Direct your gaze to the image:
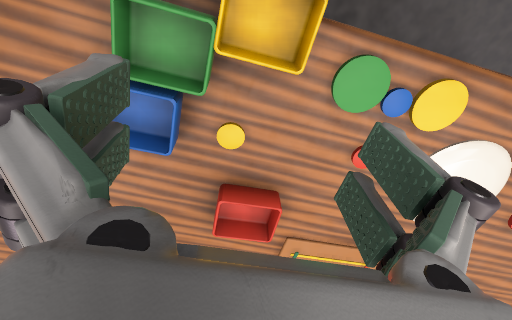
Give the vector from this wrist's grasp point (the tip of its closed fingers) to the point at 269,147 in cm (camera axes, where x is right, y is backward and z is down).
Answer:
(2.3, -26.1, -0.9)

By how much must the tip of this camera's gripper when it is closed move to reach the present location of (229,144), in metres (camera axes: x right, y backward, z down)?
(-0.035, -0.244, -0.013)

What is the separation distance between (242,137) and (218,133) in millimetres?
34

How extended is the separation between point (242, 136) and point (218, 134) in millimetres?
34

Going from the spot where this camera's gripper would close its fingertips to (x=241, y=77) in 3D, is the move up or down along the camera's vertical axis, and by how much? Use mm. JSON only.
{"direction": "up", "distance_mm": 96}

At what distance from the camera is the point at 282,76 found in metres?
0.333

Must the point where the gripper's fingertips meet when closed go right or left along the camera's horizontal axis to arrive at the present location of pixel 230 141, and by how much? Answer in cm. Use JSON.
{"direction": "left", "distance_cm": 3.3}

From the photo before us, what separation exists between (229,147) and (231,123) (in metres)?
0.037

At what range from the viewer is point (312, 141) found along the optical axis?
388 millimetres

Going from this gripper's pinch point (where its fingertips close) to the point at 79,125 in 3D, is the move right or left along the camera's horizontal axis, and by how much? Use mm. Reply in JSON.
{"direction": "left", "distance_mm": 50}

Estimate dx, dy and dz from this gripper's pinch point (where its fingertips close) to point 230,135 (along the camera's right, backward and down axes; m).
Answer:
(-0.033, -0.236, -0.025)

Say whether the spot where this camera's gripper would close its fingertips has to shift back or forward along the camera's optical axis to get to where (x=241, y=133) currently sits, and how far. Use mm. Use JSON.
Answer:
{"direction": "forward", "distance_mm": 237}

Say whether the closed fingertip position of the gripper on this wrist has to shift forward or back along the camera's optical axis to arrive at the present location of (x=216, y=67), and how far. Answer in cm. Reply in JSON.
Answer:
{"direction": "forward", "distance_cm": 19.5}

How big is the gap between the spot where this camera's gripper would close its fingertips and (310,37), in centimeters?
19.6

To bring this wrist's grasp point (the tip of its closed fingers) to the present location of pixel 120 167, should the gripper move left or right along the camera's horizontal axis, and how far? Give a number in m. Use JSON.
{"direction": "left", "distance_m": 0.060}

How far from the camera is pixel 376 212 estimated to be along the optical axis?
115 mm

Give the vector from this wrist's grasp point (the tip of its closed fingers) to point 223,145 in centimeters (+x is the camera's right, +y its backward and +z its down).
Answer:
(-4.4, -24.7, -1.1)

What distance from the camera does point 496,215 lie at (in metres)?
0.494

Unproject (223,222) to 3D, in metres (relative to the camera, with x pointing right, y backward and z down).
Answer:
(-0.056, -0.452, 0.108)

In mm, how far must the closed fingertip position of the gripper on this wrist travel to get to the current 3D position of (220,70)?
226
